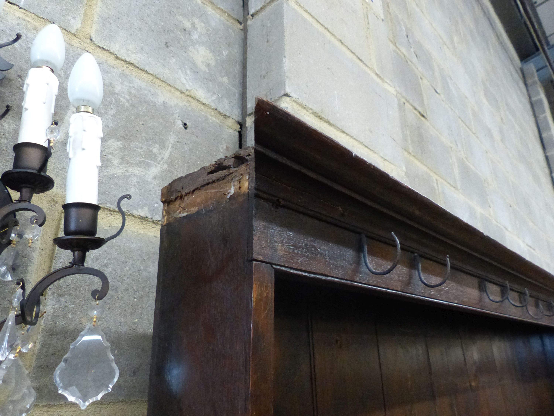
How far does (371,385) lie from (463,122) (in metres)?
1.38

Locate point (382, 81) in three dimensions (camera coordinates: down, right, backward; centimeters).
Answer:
(-33, 28, -109)

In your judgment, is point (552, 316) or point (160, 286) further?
point (552, 316)

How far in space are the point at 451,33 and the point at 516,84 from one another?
1572 mm

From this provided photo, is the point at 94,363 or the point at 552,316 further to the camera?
the point at 552,316

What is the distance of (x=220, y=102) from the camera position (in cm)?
79

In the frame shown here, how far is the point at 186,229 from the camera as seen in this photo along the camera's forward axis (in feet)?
1.69

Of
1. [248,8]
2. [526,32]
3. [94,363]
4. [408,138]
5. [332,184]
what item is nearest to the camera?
[94,363]

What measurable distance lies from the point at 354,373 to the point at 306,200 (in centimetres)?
37

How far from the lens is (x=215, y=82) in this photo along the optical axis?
0.79 m

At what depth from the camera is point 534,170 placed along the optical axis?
9.18ft

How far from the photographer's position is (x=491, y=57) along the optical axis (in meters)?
2.67

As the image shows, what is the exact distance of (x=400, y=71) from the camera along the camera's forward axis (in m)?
1.33

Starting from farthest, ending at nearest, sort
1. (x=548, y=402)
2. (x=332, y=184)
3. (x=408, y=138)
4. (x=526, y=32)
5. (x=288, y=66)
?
1. (x=526, y=32)
2. (x=548, y=402)
3. (x=408, y=138)
4. (x=288, y=66)
5. (x=332, y=184)

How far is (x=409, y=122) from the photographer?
129 centimetres

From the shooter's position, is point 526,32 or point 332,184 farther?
point 526,32

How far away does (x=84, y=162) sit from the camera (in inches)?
16.3

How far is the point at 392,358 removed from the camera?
830 mm

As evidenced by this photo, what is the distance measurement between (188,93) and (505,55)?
3.19m

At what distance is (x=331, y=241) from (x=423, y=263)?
11.3 inches

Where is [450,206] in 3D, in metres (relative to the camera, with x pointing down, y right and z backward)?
(-0.01, 0.59, -1.39)

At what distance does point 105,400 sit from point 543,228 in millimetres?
2754

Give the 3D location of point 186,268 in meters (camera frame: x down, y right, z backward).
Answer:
(0.07, -0.11, -0.50)
